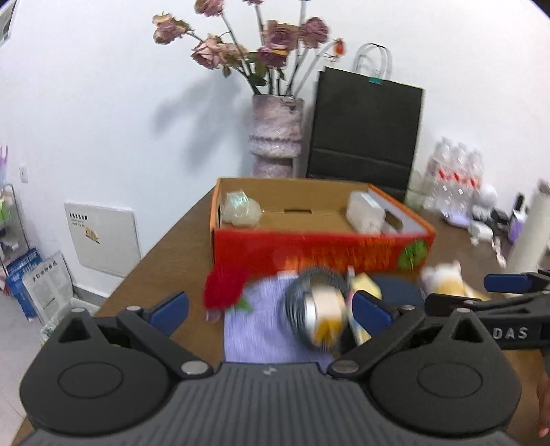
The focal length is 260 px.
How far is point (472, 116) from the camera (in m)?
0.54
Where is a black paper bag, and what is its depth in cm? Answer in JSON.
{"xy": [364, 138], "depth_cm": 54.1}
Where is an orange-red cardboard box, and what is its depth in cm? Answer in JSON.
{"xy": [309, 250], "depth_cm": 30.6}
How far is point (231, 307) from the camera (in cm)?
25.4
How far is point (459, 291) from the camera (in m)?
0.23
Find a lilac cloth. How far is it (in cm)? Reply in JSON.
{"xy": [261, 329], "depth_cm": 23.6}
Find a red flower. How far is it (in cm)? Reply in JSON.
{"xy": [224, 291], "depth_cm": 25.0}
